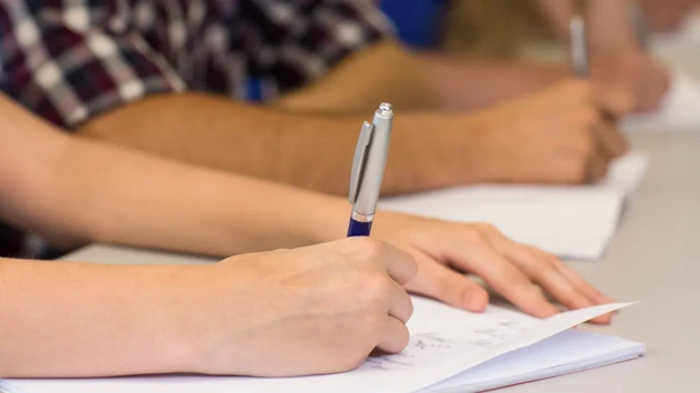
How far does the pen at (x=369, y=170) lie from the point of view of this shot?
1. 2.856 m
2. 0.774 m
3. 1.196 m
4. 1.848 m
2
how far away is the silver pen clip at (x=360, y=160) from the camera in this shot
1. 1.492 m
2. 0.773 m
2
If you measured straight from the notebook at (x=539, y=209) to the pen at (x=369, y=170) with a ruler, what would you get?
1. 0.617 m
2. 1.237 m
3. 0.308 m
3
